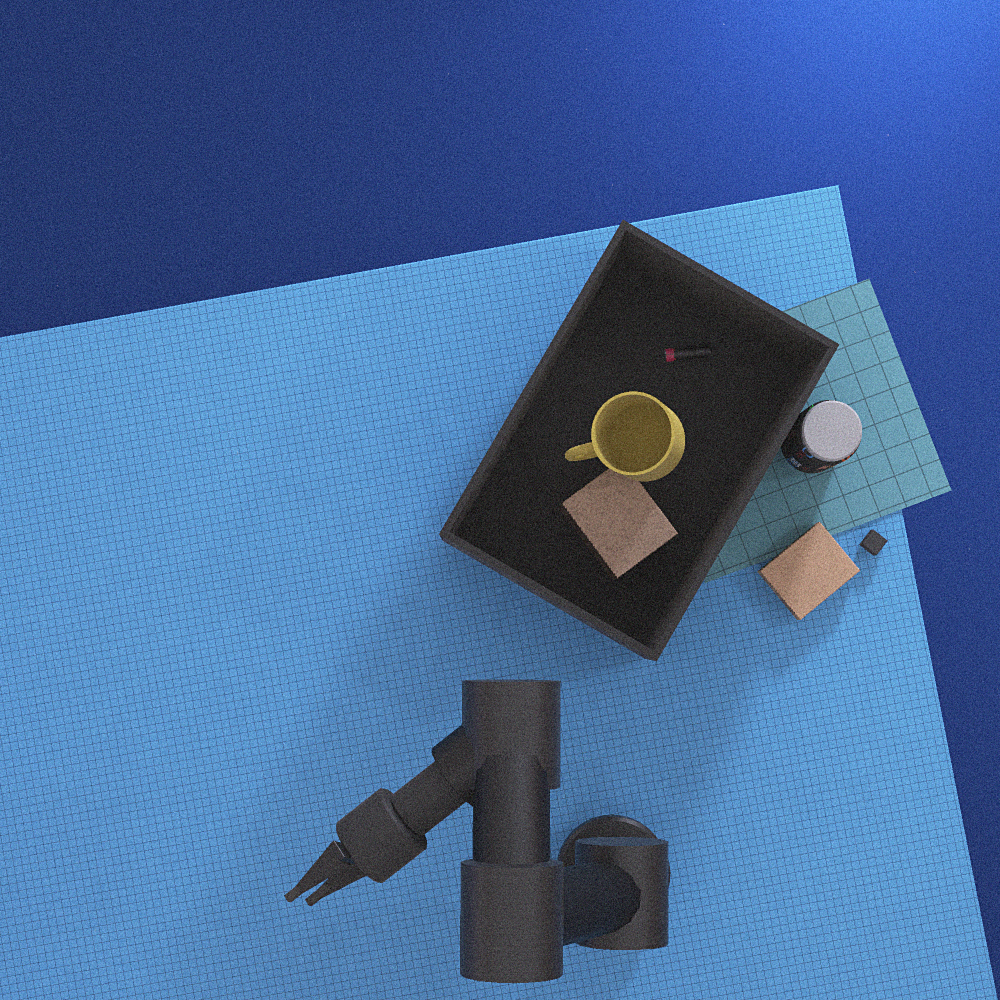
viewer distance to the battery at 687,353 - 2.33 m
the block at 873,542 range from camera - 2.32 m
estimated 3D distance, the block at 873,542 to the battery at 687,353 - 0.29 m
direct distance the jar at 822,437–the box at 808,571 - 0.19 m
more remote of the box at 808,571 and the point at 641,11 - the point at 641,11
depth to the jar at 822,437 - 2.19 m
